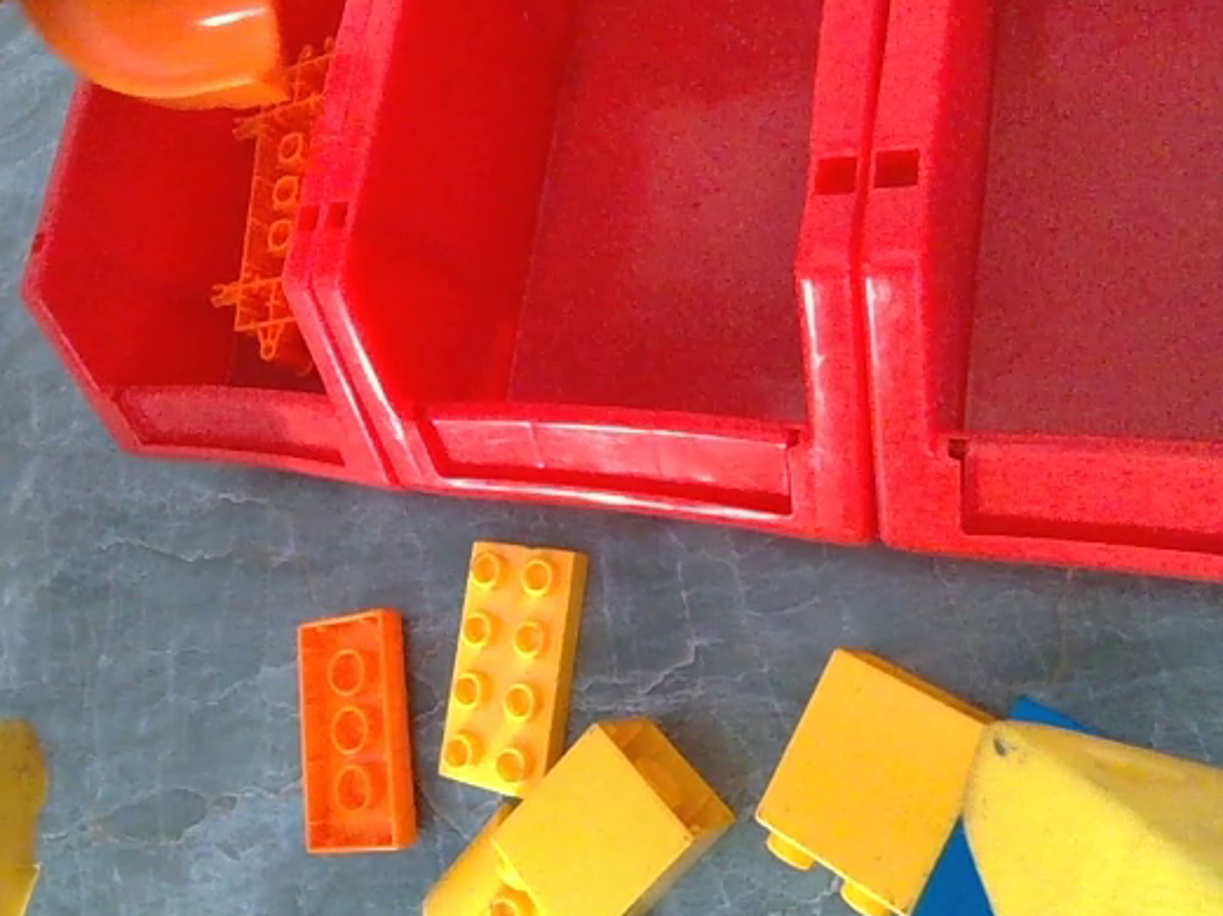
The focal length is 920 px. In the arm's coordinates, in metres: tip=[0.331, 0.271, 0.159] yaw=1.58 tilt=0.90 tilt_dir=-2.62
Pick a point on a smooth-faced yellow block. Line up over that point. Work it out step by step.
Smooth-faced yellow block: at (862, 799)
Going straight down, the gripper lands at: (796, 736)
Gap right in the image ≈ 0.012 m
Gap up in the image ≈ -0.011 m
Image right, in the arm's axes = (cos(yaw), sin(yaw)) = (cos(1.58), sin(1.58)) = (-0.009, 1.000)
Image up, in the arm's axes = (-sin(yaw), cos(yaw)) = (-1.000, -0.009)
Move = gap right × image right + gap up × image up = 0.012 × (-0.009, 1.000) + (-0.011) × (-1.000, -0.009) = (0.011, 0.012) m
New position = tip + move = (0.331, 0.271) + (0.011, 0.012) = (0.342, 0.283) m
Distance to move = √(0.011² + 0.012²) = 0.016 m
Lined up before the move (within 0.02 m)? 0.016 < 0.02, so yes
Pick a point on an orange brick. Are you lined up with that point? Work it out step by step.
Orange brick: at (350, 670)
Going straight down, the gripper lands at: (796, 736)
Gap right in the image ≈ -0.132 m
Gap up in the image ≈ 0.015 m
Image right, in the arm's axes = (cos(yaw), sin(yaw)) = (cos(1.58), sin(1.58)) = (-0.009, 1.000)
Image up, in the arm's axes = (-sin(yaw), cos(yaw)) = (-1.000, -0.009)
Move = gap right × image right + gap up × image up = -0.132 × (-0.009, 1.000) + 0.015 × (-1.000, -0.009) = (-0.014, -0.132) m
New position = tip + move = (0.331, 0.271) + (-0.014, -0.132) = (0.317, 0.139) m
Distance to move = √((-0.014)² + (-0.132)²) = 0.133 m
Lined up (within 0.02 m)? 0.133 ≥ 0.02, so no
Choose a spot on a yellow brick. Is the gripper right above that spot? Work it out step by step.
Yellow brick: at (524, 600)
Going straight down, the gripper lands at: (796, 736)
Gap right in the image ≈ -0.074 m
Gap up in the image ≈ 0.033 m
Image right, in the arm's axes = (cos(yaw), sin(yaw)) = (cos(1.58), sin(1.58)) = (-0.009, 1.000)
Image up, in the arm's axes = (-sin(yaw), cos(yaw)) = (-1.000, -0.009)
Move = gap right × image right + gap up × image up = -0.074 × (-0.009, 1.000) + 0.033 × (-1.000, -0.009) = (-0.032, -0.074) m
New position = tip + move = (0.331, 0.271) + (-0.032, -0.074) = (0.299, 0.197) m
Distance to move = √((-0.032)² + (-0.074)²) = 0.081 m
Lined up (within 0.02 m)? 0.081 ≥ 0.02, so no
